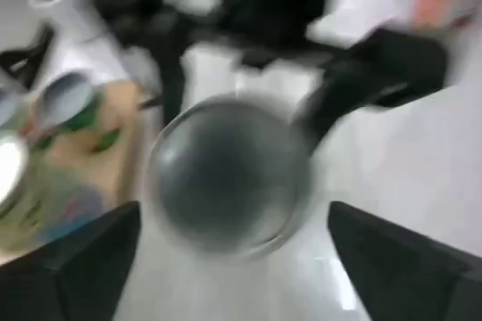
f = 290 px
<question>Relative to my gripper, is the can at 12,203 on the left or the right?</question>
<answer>left</answer>
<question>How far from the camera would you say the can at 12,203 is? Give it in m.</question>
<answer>0.179 meters</answer>
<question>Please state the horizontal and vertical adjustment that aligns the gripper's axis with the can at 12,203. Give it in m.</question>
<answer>left: 0.134 meters, down: 0.030 meters</answer>
